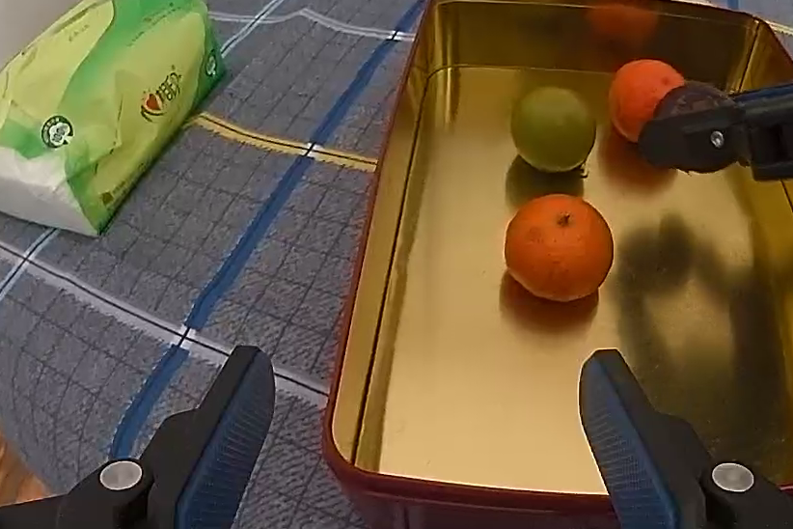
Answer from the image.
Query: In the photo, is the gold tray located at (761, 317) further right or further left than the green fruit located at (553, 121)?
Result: right
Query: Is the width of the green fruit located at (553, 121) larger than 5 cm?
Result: no
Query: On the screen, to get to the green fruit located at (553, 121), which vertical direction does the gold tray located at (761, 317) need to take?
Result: up
